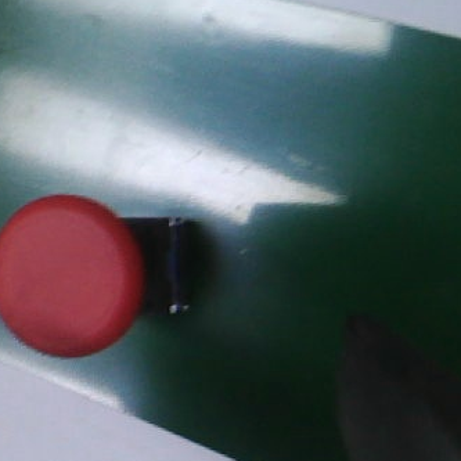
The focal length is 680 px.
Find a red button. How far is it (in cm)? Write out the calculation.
Position in the image: (67, 273)
Edges: (65, 195), (65, 356)
Apparent span = 356 - 195 = 161 px
Actual span ~ 3.3 cm
Depth = focal length * actual span / apparent span = 680 * 3.3 / 161 = 13.9 cm
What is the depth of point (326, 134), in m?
0.214
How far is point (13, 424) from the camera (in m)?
0.311
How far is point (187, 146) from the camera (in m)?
0.225
